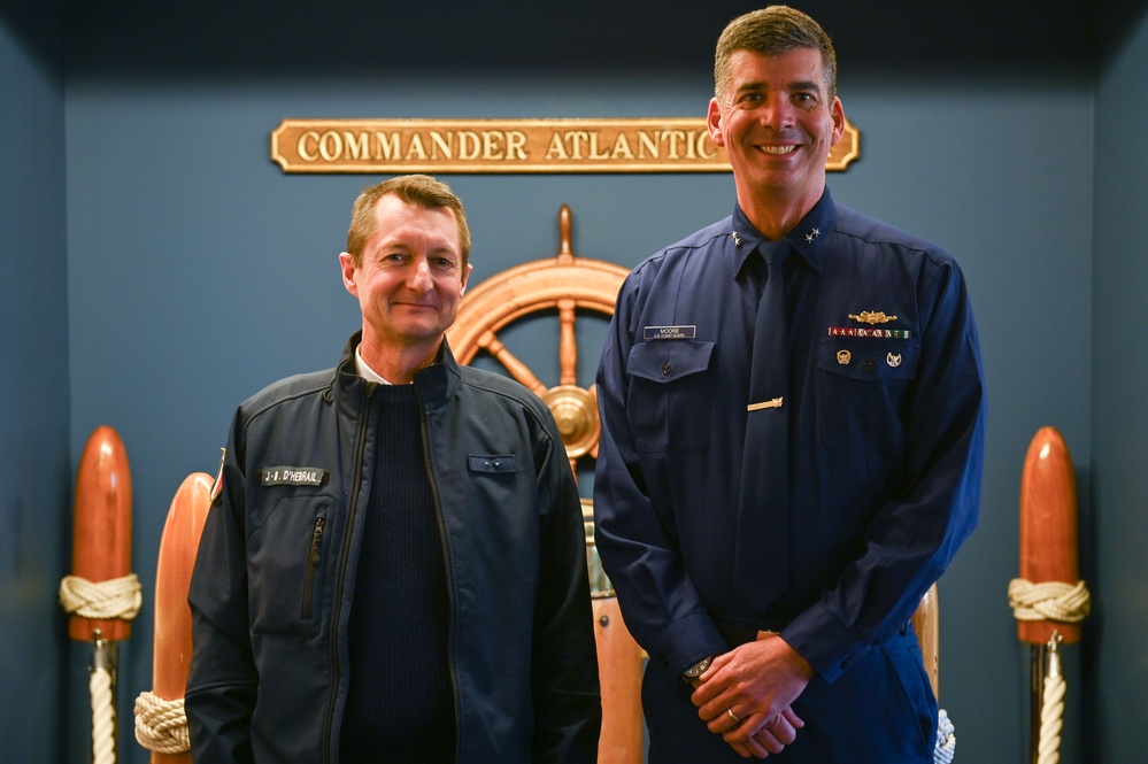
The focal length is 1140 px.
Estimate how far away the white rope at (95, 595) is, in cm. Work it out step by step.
Edges: (59, 597), (141, 597)
Actual size ≈ 22.1 cm
Size in pixels = 141 - 59 = 82 px
Depth = focal length * actual size / size in pixels = 1140 * 22.1 / 82 = 307.2 cm
